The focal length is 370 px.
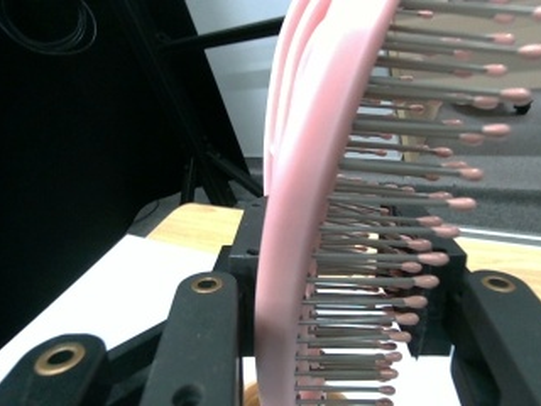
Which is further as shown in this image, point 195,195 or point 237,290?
point 195,195

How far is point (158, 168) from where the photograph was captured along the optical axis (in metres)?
1.559

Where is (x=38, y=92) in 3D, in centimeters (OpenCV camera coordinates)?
(-69.3, -33.2, 115.4)

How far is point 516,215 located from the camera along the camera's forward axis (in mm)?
1120

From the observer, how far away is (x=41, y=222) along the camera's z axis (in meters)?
1.203

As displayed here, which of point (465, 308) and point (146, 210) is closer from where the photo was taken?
point (465, 308)

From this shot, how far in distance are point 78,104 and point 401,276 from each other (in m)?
1.390

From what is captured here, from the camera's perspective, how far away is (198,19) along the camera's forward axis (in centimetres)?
127.8

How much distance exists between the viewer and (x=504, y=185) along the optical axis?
1237 millimetres

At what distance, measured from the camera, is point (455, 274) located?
76 millimetres

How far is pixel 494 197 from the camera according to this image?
1.213 metres

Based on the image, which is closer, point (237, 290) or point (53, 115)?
point (237, 290)

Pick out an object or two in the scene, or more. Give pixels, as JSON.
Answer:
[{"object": "bristles", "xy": [415, 203]}]

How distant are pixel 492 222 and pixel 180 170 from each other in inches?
48.71

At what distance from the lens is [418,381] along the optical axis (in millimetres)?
238

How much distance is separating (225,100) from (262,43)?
32.6cm

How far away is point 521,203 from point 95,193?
146.5 cm

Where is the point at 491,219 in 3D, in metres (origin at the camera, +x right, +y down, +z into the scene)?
(0.726, 0.053, 1.148)
